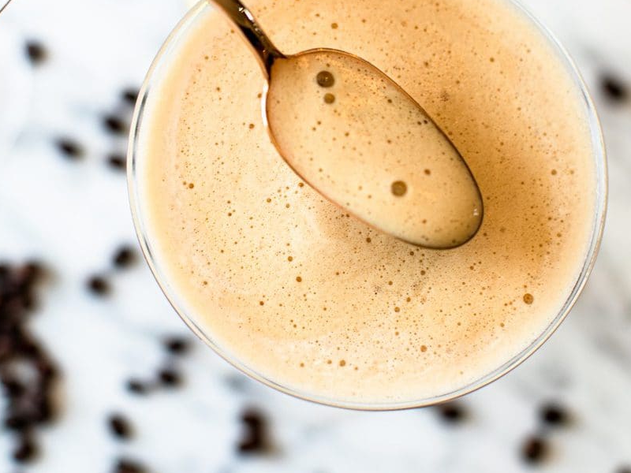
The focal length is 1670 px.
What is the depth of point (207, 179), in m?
0.330
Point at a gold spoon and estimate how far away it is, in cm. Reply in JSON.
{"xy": [299, 88], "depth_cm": 32.2}
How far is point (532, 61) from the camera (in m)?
0.332
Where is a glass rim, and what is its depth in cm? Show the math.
Pixel: (365, 402)
Edge pixels: (129, 129), (602, 239)
Apparent size = √((602 - 129)² + (239 - 129)²) = 486 px
Physical size ≈ 9.6 cm
Depth = focal length × physical size / apparent size = 1670 × 9.6 / 486 = 33.0 cm
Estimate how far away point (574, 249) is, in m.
0.329
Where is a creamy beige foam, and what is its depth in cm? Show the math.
Pixel: (321, 252)
Edge pixels: (146, 233), (589, 135)
Apparent size = √((589 - 146)² + (233 - 135)²) = 454 px
Physical size ≈ 9.0 cm
Depth = focal length × physical size / apparent size = 1670 × 9.0 / 454 = 33.1 cm
